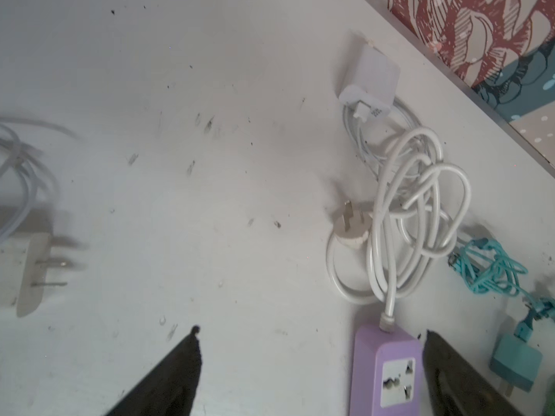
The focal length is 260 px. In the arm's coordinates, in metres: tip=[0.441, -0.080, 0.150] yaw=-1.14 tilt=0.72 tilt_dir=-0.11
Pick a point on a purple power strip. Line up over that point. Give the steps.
Purple power strip: pixel (382, 413)
Going straight down, the gripper lands at: (244, 282)
Error right in the image ≈ 0.106 m
Error up in the image ≈ -0.098 m
Image right, in the arm's axes = (cos(yaw), sin(yaw)) = (cos(-1.14), sin(-1.14)) = (0.418, -0.909)
Image up, in the arm's axes = (-sin(yaw), cos(yaw)) = (0.909, 0.418)
Move = error right × image right + error up × image up = 0.106 × (0.418, -0.909) + (-0.098) × (0.909, 0.418) = (-0.045, -0.137) m
New position = tip + move = (0.441, -0.080) + (-0.045, -0.137) = (0.396, -0.217) m
Length of the move = √((-0.045)² + (-0.137)²) = 0.144 m
Already lined up (within 0.02 m)? 0.144 ≥ 0.02, so no
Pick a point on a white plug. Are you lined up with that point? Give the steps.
White plug: pixel (351, 228)
Going straight down, the gripper lands at: (244, 282)
Error right in the image ≈ 0.091 m
Error up in the image ≈ 0.042 m
Image right, in the arm's axes = (cos(yaw), sin(yaw)) = (cos(-1.14), sin(-1.14)) = (0.418, -0.909)
Image up, in the arm's axes = (-sin(yaw), cos(yaw)) = (0.909, 0.418)
Move = error right × image right + error up × image up = 0.091 × (0.418, -0.909) + 0.042 × (0.909, 0.418) = (0.076, -0.065) m
New position = tip + move = (0.441, -0.080) + (0.076, -0.065) = (0.517, -0.145) m
Length of the move = √(0.076² + (-0.065)²) = 0.100 m
Lined up (within 0.02 m)? 0.100 ≥ 0.02, so no
